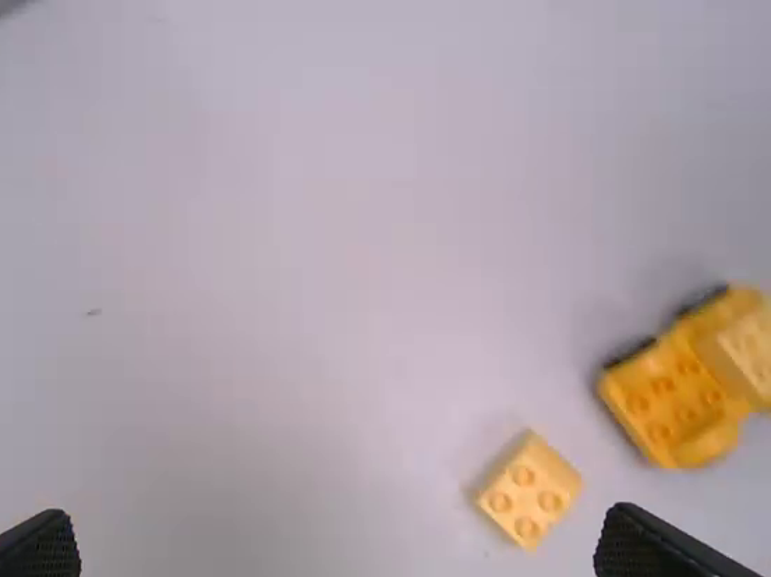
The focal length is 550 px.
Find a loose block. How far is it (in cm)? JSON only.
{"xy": [526, 492], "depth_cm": 24.8}
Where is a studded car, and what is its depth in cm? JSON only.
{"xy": [675, 396], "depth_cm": 25.5}
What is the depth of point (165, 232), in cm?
29.0
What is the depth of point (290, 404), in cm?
27.4
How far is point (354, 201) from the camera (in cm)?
29.6
